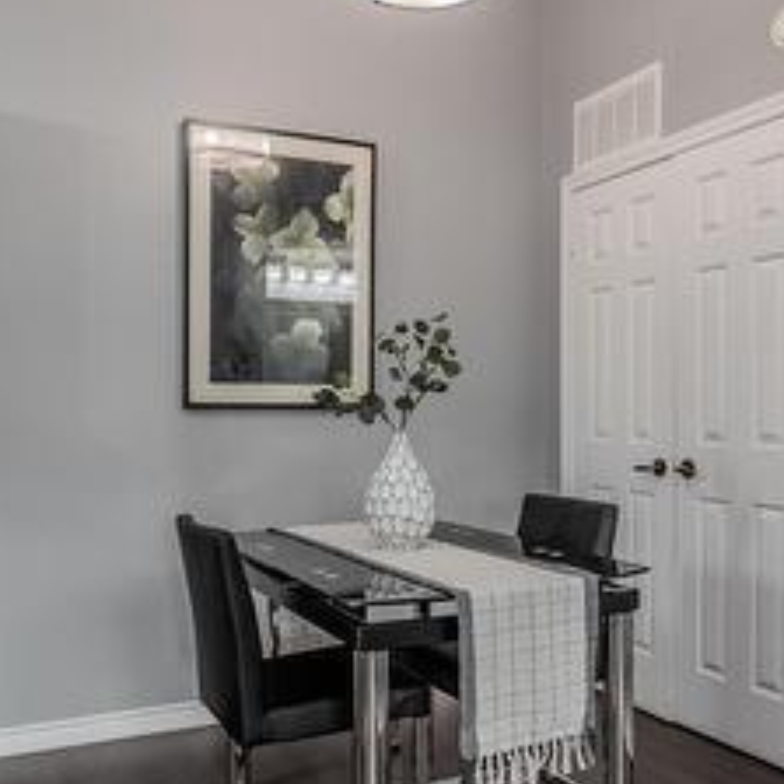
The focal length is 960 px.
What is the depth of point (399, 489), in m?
2.701
